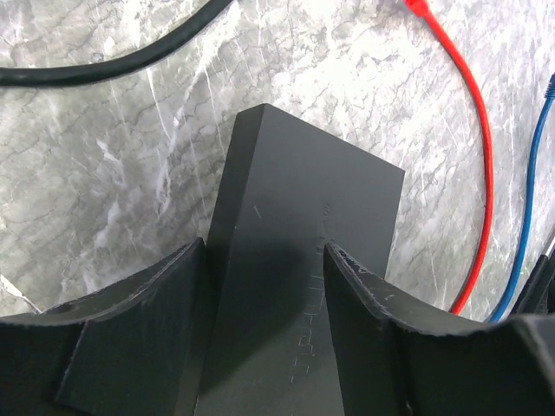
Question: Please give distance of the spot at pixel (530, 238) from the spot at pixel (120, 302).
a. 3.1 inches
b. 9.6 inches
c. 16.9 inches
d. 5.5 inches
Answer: c

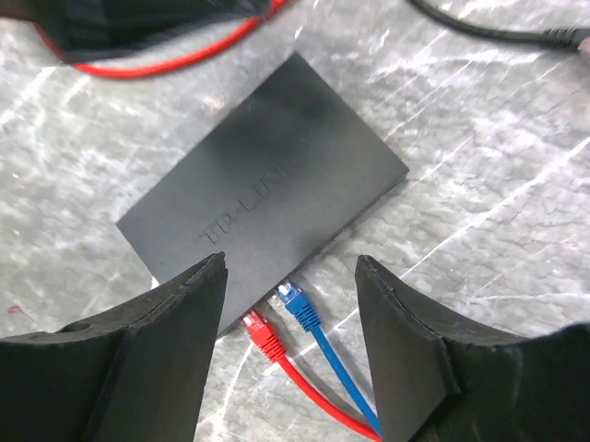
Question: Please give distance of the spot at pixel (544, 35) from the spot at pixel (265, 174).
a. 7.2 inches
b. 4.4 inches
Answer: a

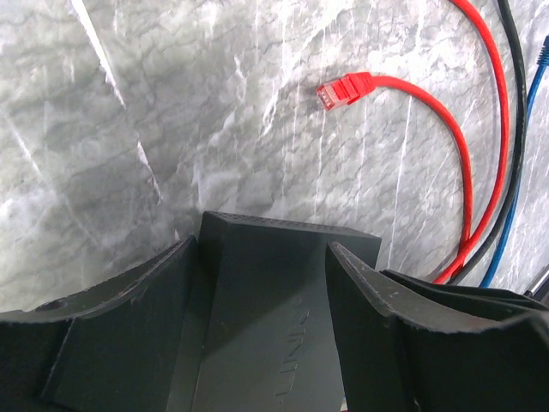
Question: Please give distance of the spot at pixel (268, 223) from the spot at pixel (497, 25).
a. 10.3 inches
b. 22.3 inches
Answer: a

